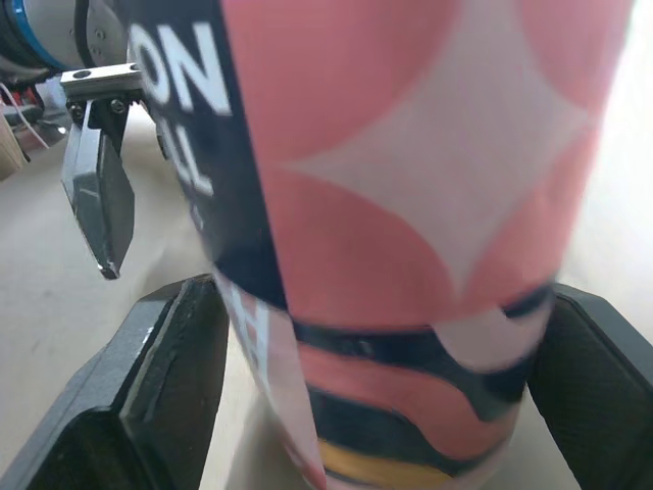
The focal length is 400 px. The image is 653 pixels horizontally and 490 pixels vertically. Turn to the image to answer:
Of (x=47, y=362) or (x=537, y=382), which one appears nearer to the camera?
(x=537, y=382)

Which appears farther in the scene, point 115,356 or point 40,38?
point 40,38

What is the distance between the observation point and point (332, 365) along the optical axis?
59 millimetres

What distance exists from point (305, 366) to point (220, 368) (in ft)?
0.110

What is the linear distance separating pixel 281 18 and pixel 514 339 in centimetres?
5.6

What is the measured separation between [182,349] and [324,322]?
2.6 cm

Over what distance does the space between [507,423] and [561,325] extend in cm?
2.1

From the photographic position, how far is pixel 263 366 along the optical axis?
68mm

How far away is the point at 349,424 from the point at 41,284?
154 millimetres

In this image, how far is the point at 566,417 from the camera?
0.235 feet

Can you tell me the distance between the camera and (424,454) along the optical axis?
66 millimetres

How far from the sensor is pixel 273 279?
0.057 m

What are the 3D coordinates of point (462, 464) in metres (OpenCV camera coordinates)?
(0.025, 0.039, 0.072)

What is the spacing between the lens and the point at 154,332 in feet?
0.214

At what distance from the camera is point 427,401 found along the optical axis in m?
0.060

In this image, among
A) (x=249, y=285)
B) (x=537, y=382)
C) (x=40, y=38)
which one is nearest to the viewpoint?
(x=249, y=285)

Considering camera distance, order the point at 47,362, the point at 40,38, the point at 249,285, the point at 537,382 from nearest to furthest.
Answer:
the point at 249,285 → the point at 537,382 → the point at 47,362 → the point at 40,38

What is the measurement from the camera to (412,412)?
0.200ft

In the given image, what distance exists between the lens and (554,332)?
0.247 feet

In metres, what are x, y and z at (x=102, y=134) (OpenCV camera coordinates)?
(-0.082, -0.041, 0.146)

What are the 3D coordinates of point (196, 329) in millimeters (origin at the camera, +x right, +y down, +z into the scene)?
(-23, 15, 72)
